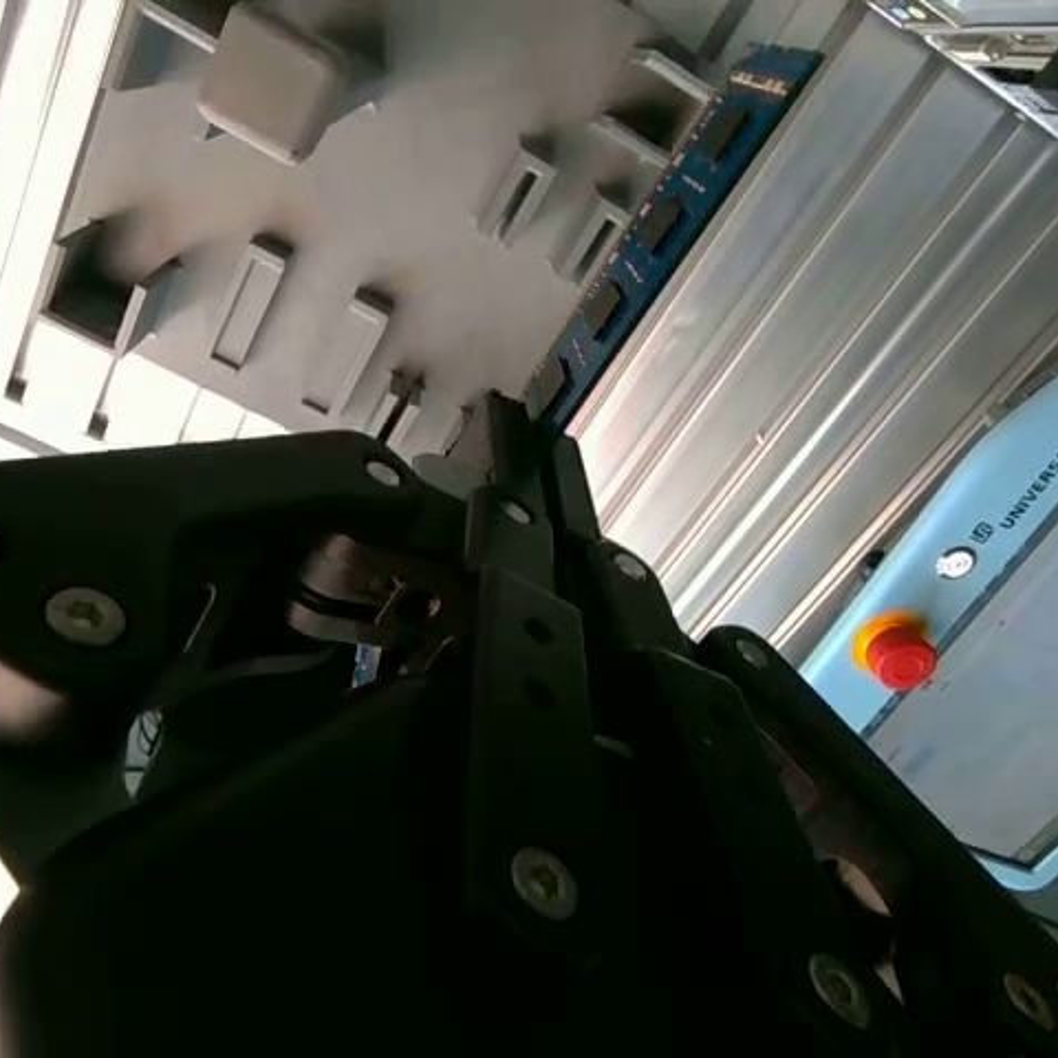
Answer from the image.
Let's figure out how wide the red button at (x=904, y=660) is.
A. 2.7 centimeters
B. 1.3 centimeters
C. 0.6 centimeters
A
